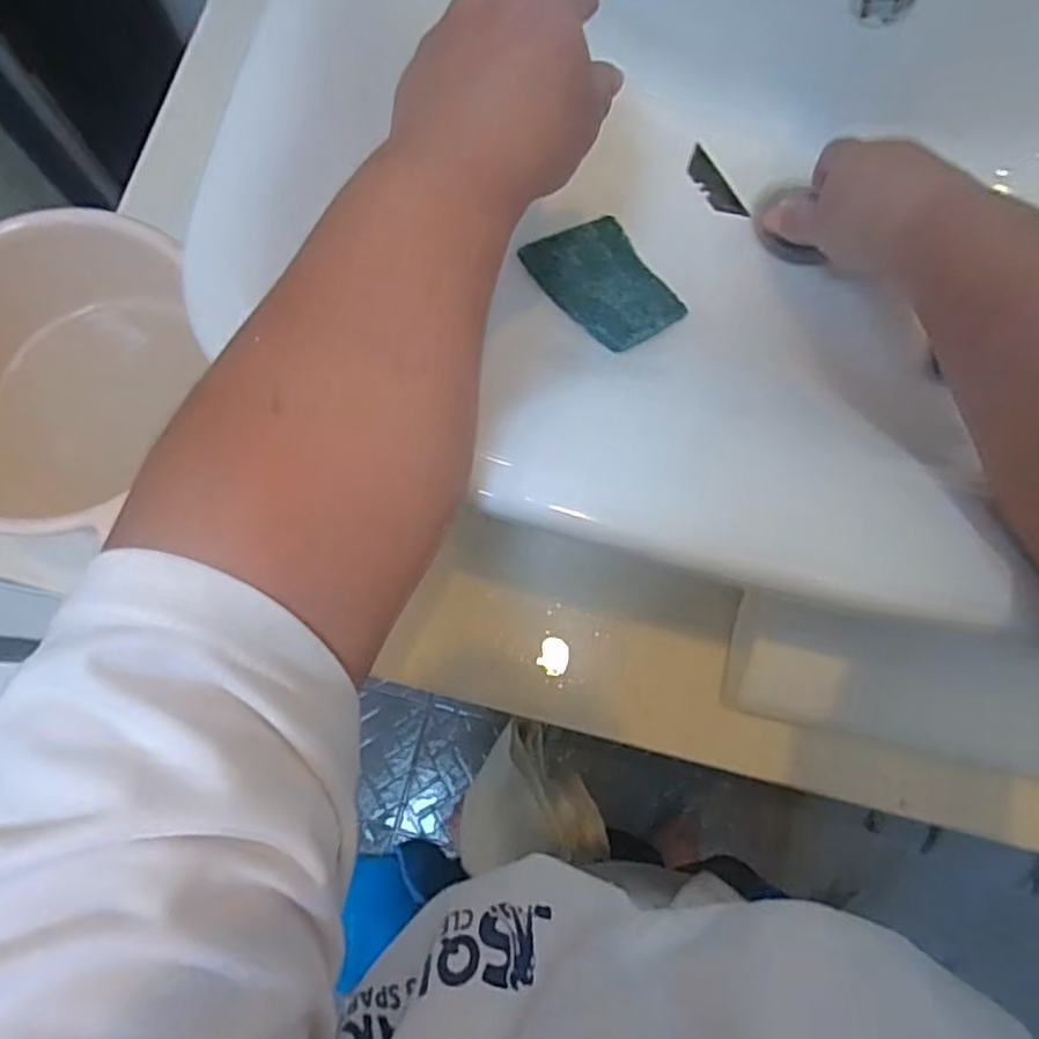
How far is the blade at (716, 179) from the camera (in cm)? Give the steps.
Opposite edges: (695, 144), (748, 217)
Actual size ≈ 5.7 cm
Size in the image = √((748 − 695)² + (217 − 144)²) = 90 px
Focal length ≈ 720 px
Depth = focal length × actual size ÷ size in the image = 720 × 5.7 ÷ 90 = 45.6 cm
